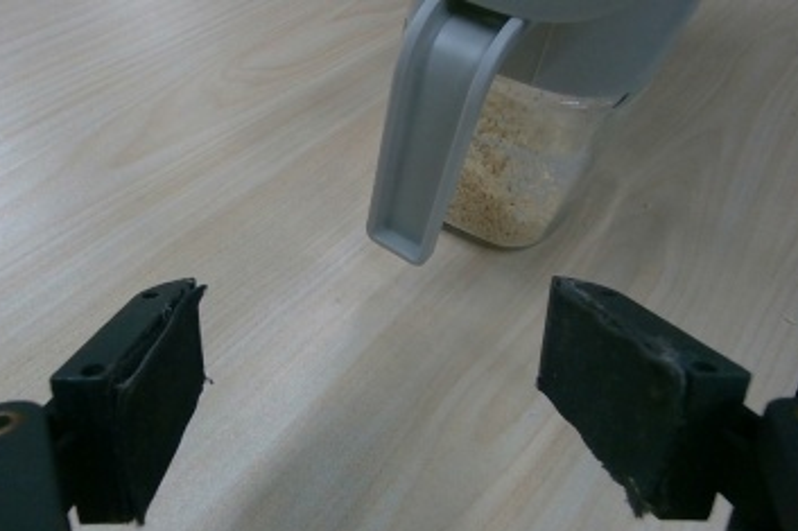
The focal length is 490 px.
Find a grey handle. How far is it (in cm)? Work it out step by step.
Pixel: (460, 44)
Opposite edges: (390, 110), (470, 143)
Span in the image = sqrt((470 - 390)^2 + (143 - 110)^2) = 87 px
True span ≈ 2.1 cm
Distance = focal length * true span / span in the image = 490 * 2.1 / 87 = 11.8 cm
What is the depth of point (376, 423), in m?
0.146
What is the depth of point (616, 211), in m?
0.200
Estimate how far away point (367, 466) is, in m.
0.139
